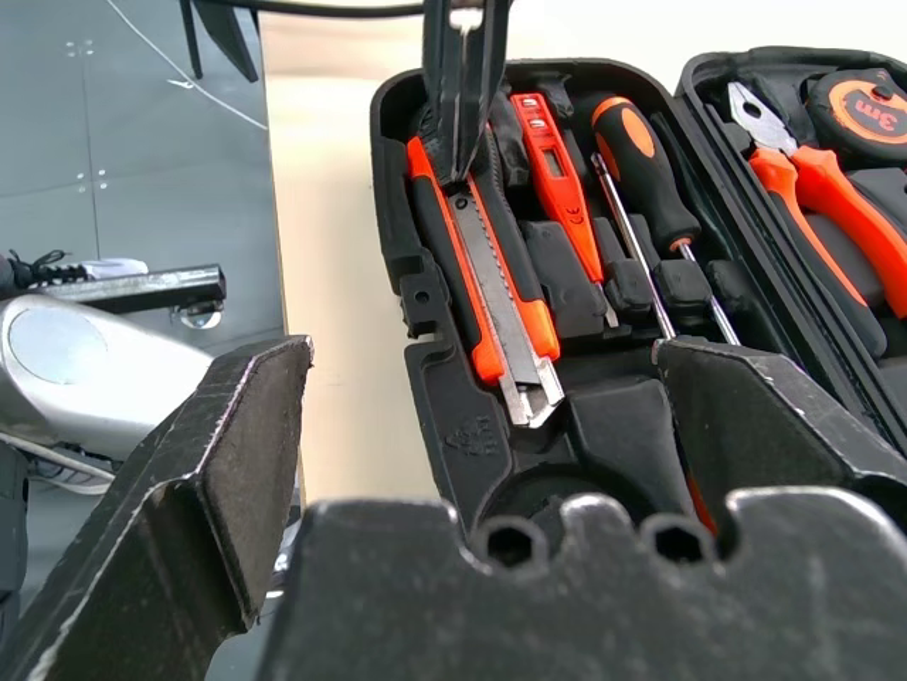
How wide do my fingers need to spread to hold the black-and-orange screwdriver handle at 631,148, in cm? 2.3
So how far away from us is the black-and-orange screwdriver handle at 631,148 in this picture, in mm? 244
